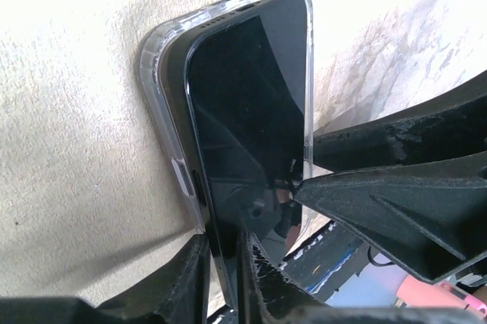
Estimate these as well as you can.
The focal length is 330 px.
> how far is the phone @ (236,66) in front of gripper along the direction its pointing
2.1 cm
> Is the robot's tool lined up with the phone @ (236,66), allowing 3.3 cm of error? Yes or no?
No
